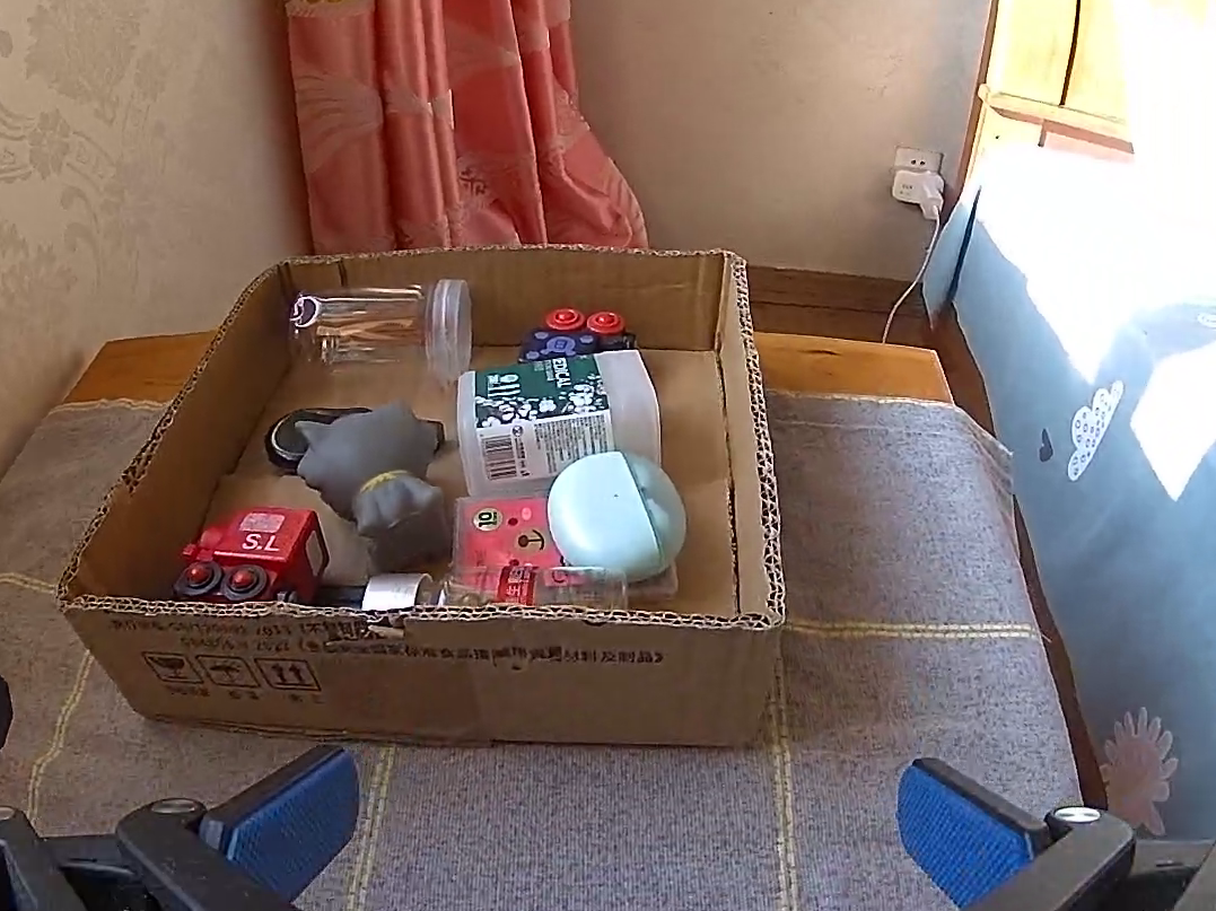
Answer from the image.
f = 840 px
### Going by the picture, should the red toy train be shifted left or right to make it more off-centre?
(A) right
(B) left
B

### Claim one: the white labelled bottle @ column 558, row 421 sits left of the red toy train. Claim two: the white labelled bottle @ column 558, row 421 sits right of the red toy train. Which claim is false, the first claim or the second claim?
(A) the first claim
(B) the second claim
A

